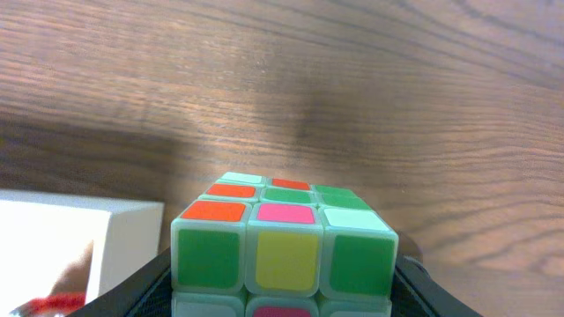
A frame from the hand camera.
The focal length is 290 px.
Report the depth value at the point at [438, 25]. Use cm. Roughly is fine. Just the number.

29

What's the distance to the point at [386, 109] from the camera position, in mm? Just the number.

273

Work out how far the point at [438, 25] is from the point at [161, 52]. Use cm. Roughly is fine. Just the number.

27

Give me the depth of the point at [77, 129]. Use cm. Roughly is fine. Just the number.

24

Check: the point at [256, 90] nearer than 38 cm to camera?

Yes.

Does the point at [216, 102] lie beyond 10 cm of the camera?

Yes.

